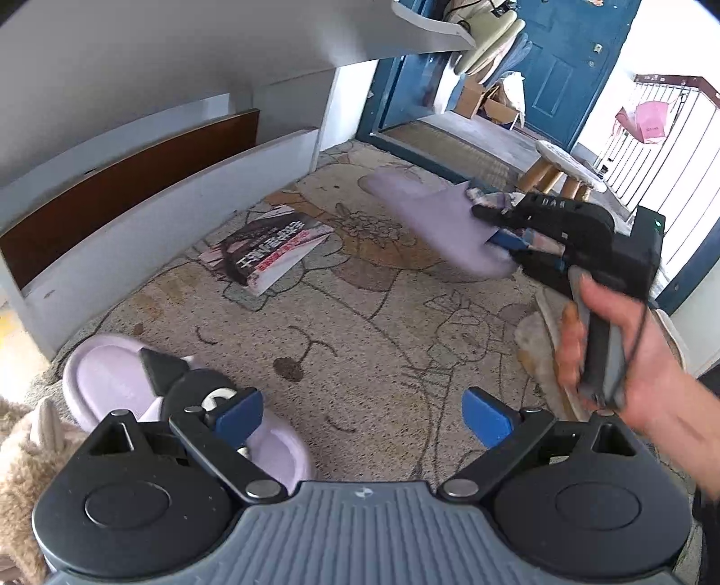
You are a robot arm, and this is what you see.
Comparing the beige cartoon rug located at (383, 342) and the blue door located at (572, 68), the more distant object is the blue door.
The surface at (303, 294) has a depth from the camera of 35 cm.
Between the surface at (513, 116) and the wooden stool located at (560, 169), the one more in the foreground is the wooden stool located at (560, 169).
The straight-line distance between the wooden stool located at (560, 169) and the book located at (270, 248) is 86 cm.
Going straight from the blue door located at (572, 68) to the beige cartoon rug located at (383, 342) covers 287 cm.
